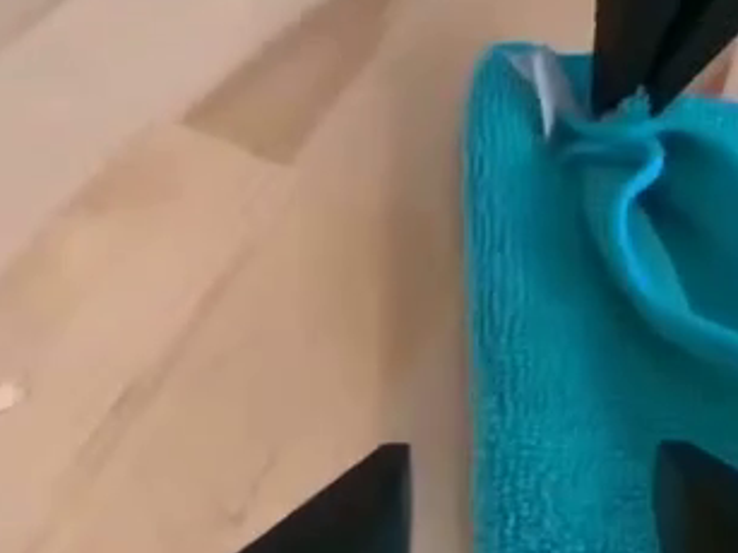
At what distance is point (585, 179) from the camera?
7.59 inches

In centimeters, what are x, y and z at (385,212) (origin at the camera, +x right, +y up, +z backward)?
(0.5, 1.5, -19.3)

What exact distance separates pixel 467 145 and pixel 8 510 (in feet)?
0.432

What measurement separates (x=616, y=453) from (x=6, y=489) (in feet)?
0.387

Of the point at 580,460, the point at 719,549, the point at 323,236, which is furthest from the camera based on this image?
the point at 323,236

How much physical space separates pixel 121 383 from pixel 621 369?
0.345 feet

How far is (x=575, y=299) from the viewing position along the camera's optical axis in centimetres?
17.6

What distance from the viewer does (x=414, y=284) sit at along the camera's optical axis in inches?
7.11

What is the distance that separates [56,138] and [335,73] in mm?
72

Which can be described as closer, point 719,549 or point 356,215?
point 719,549

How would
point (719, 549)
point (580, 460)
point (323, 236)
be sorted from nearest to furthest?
point (719, 549)
point (580, 460)
point (323, 236)

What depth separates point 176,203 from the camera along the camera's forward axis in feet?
0.630

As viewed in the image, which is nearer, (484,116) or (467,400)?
(467,400)

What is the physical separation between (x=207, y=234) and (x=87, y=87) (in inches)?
2.27

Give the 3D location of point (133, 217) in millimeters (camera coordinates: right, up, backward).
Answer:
(-54, 13, -189)

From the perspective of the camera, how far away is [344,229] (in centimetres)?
18.9

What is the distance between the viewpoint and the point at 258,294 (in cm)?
17.8

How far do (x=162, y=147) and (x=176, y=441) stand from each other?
7.9cm

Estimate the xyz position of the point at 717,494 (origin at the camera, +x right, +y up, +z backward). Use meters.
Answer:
(0.038, -0.024, -0.080)

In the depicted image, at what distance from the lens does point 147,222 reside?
0.188 m

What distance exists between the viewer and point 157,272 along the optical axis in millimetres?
180

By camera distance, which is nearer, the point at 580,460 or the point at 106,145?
the point at 580,460

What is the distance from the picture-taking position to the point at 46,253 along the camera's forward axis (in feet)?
0.598
